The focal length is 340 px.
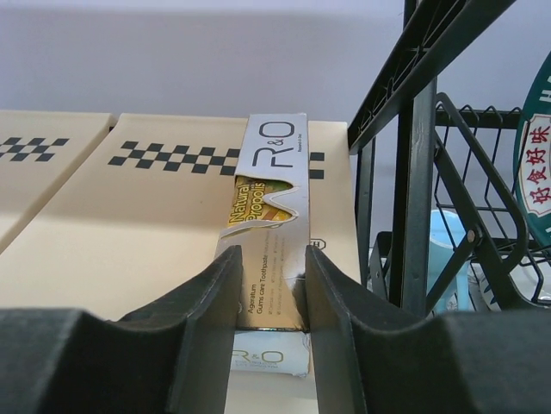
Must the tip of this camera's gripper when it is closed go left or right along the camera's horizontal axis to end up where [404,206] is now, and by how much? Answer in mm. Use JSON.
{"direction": "right", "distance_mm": 67}

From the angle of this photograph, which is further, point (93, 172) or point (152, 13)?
point (152, 13)

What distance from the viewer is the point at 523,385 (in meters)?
0.03

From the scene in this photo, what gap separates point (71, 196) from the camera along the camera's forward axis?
25.7 cm

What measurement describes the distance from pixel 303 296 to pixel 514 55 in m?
0.34

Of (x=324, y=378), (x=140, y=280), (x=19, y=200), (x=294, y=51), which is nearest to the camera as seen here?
(x=324, y=378)

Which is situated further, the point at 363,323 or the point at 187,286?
the point at 187,286

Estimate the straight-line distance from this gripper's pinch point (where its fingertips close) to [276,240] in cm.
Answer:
1.3

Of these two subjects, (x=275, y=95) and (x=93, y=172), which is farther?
(x=275, y=95)

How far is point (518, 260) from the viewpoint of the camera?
0.562 feet

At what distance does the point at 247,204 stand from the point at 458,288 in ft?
0.92

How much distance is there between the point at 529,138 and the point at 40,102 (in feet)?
1.78

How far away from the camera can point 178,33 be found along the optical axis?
35.6 centimetres

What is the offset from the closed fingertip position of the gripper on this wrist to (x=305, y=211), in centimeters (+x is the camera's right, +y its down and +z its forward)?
(1.7, -1.9, 2.7)

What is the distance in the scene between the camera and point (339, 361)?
6.8cm

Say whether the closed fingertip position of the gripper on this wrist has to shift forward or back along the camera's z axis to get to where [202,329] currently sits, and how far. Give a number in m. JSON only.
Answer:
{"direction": "back", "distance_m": 0.074}

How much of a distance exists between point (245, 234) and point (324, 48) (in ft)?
0.87

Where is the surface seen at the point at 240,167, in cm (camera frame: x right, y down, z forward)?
(-2.2, -2.7, 20.9)

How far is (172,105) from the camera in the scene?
0.41m

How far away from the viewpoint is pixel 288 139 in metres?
0.23

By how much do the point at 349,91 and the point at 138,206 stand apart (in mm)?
259

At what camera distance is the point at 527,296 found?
0.18 m

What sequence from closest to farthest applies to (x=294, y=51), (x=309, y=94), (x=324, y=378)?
(x=324, y=378)
(x=294, y=51)
(x=309, y=94)

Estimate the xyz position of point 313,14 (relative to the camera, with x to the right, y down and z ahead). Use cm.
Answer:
(3.7, -19.3, 33.0)

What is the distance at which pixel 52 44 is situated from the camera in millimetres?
378

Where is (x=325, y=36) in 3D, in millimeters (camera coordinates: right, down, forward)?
(50, -177, 343)

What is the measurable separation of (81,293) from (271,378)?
119 millimetres
